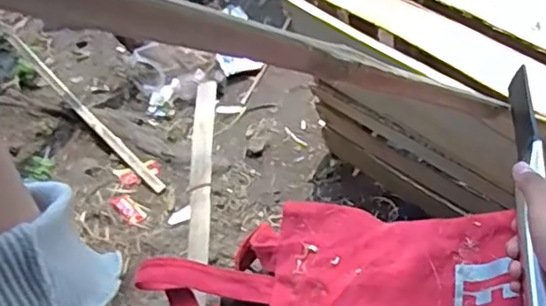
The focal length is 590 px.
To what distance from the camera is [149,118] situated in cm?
136.3

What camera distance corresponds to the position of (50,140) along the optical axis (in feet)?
4.501

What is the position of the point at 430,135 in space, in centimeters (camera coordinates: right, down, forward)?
(24.3, -2.7, 89.0)

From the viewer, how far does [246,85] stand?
54.26 inches

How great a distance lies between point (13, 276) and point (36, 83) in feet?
4.402

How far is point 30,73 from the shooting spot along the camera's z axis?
1519 mm

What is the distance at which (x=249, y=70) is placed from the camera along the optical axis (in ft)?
4.549

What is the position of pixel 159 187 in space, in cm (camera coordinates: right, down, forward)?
(-20.7, 7.3, 125.3)

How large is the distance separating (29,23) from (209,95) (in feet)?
3.753

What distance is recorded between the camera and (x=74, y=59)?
61.89 inches

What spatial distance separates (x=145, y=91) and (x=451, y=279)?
41.38 inches

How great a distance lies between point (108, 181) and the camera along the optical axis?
1.265 m

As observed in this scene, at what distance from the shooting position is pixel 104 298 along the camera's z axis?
0.927 feet

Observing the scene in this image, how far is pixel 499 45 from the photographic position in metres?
0.747

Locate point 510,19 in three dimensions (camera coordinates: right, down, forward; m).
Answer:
(0.317, -0.181, 0.757)
